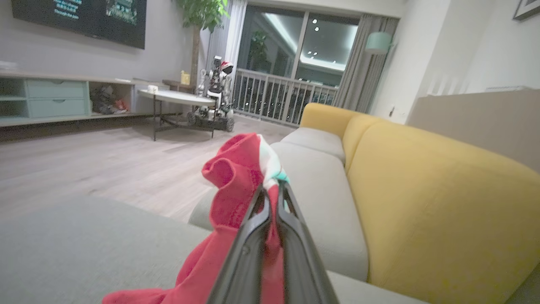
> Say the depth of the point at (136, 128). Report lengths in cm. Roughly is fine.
I'd say 240 cm.
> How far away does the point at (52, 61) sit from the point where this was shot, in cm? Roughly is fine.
178 cm.
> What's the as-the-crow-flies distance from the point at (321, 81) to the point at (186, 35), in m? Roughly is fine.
Around 2.34 m.
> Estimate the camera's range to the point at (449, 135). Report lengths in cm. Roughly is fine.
That's 98 cm.
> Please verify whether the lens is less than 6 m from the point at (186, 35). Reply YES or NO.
YES
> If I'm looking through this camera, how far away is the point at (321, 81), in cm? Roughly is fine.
About 373 cm.
